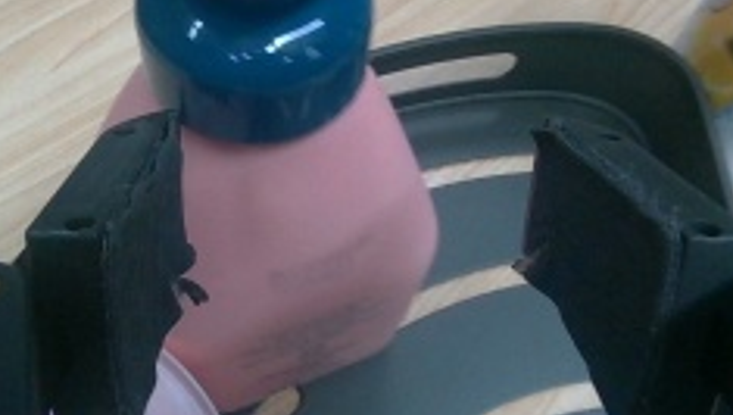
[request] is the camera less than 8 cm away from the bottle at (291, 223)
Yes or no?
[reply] no
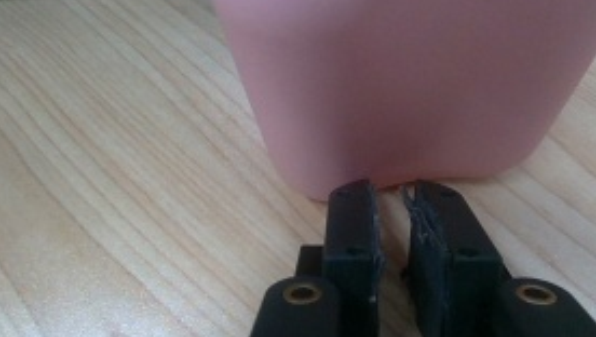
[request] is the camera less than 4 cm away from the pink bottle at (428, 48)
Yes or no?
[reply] no
